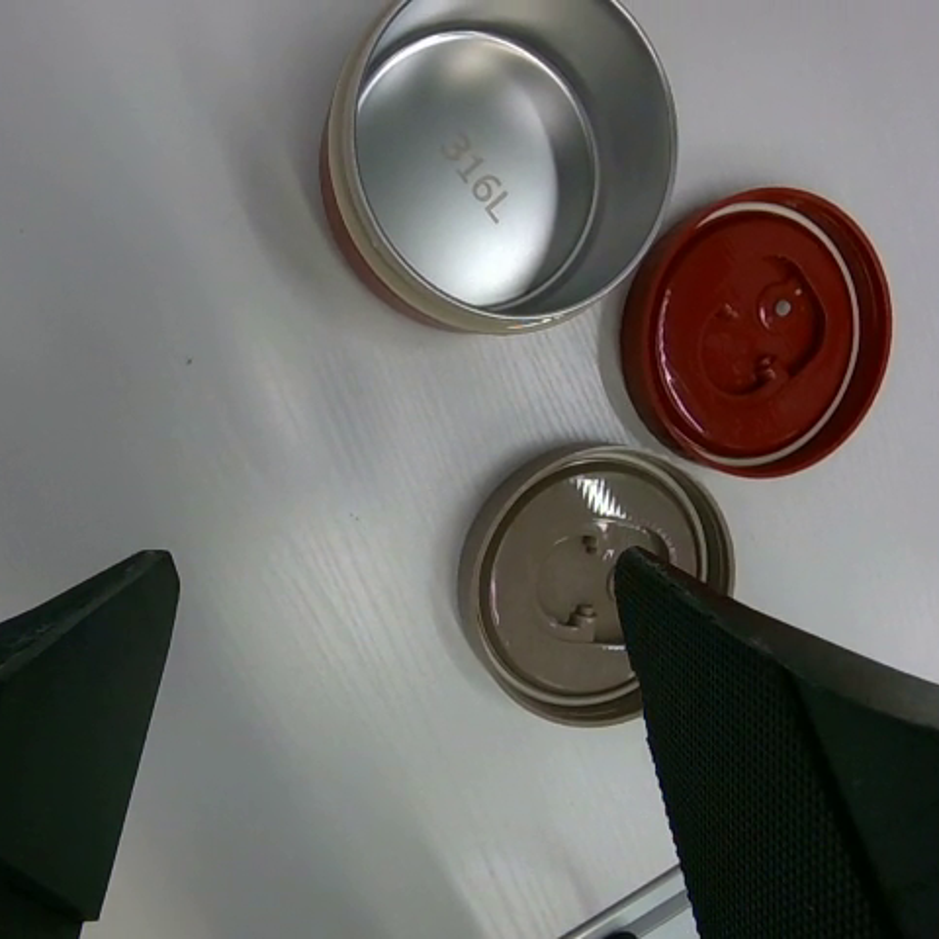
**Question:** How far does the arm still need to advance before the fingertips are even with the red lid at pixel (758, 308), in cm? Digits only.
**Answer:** 17.6

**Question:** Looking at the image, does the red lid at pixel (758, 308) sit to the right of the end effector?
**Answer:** Yes.

